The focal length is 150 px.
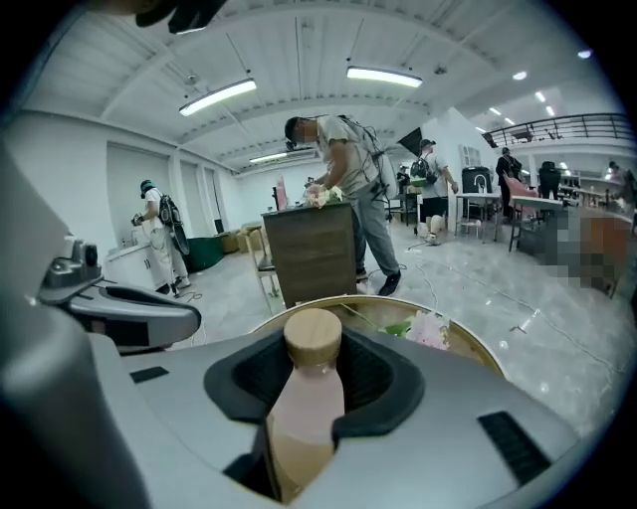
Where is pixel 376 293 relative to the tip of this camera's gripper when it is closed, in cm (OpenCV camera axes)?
(49.6, 29.1, 104.1)

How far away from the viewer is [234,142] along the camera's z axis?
3.063 m

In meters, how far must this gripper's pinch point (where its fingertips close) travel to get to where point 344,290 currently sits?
0.848

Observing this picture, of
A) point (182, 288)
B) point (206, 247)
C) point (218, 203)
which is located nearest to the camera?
point (182, 288)

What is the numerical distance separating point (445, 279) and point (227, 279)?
2.565m

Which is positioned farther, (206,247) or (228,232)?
(228,232)

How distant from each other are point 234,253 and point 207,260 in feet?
2.994

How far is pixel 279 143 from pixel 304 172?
120.3 centimetres

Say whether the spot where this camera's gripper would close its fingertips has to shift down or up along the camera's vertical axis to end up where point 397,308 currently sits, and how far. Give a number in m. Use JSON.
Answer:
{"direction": "down", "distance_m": 0.116}

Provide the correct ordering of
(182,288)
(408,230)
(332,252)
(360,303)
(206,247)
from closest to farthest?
1. (360,303)
2. (332,252)
3. (182,288)
4. (206,247)
5. (408,230)

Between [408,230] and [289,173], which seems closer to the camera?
[408,230]

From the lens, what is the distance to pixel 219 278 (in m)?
1.959

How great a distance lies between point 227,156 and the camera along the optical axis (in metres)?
3.567

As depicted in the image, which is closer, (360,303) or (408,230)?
(360,303)

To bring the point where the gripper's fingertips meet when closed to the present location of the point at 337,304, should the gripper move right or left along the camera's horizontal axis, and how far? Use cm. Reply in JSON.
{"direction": "right", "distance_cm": 7.7}

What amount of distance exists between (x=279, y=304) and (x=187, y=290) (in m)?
1.546

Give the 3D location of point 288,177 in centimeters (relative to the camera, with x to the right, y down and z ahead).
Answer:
(-91.9, -240.8, 454.2)

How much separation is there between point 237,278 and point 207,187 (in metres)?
3.364

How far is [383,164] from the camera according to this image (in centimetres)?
99.6

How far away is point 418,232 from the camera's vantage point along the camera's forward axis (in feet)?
9.028

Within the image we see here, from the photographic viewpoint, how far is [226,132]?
2.508m

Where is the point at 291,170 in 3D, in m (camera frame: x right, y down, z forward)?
(-0.821, -2.630, 4.487)

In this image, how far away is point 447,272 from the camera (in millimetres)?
1215

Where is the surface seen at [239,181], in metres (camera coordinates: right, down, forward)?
(-2.614, -2.383, 4.503)

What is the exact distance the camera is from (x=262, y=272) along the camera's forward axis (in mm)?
940

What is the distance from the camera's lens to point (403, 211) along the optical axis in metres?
3.749

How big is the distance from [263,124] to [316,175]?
226.6cm
